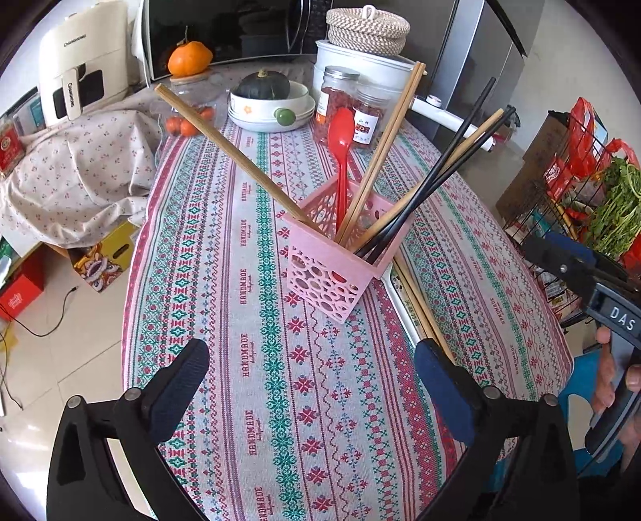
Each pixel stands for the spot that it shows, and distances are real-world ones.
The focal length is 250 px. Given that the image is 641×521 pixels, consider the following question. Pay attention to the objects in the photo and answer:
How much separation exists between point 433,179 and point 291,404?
21.3cm

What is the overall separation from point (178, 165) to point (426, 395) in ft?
1.52

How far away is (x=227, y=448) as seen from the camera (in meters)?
0.16

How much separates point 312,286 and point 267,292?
0.05m

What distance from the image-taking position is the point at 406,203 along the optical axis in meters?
0.17

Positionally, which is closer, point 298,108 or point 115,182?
point 298,108

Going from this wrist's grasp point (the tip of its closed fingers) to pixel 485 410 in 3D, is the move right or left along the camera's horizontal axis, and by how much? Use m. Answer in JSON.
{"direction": "right", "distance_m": 0.057}

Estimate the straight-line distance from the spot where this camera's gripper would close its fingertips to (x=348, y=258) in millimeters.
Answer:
55

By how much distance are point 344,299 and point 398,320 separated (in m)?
0.08

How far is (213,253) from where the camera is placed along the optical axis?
26.2 cm

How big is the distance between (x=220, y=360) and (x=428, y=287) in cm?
24.2

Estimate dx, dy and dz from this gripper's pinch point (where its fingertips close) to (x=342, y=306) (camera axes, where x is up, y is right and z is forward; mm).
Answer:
(3, 26, 79)

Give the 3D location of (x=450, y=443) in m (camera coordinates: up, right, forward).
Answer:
(-0.169, 0.134, 0.167)

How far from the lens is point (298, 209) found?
0.529ft

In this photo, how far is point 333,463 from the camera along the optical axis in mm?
160

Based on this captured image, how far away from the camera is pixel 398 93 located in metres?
0.37

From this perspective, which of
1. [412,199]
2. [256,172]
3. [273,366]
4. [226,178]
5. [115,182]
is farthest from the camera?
[115,182]

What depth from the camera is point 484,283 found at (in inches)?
11.28

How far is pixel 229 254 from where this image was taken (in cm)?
26.3

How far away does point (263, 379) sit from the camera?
0.20 meters

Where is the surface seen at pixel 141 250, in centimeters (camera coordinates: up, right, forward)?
(2.4, -21.2, 25.0)

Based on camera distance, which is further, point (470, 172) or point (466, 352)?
point (470, 172)

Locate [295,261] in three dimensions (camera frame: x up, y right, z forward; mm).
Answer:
(7, -15, 205)

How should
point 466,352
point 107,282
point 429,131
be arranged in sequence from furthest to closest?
point 429,131 → point 107,282 → point 466,352

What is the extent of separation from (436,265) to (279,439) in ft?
0.89

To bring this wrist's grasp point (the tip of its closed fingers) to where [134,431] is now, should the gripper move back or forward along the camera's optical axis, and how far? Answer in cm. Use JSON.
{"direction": "back", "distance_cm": 8.5}
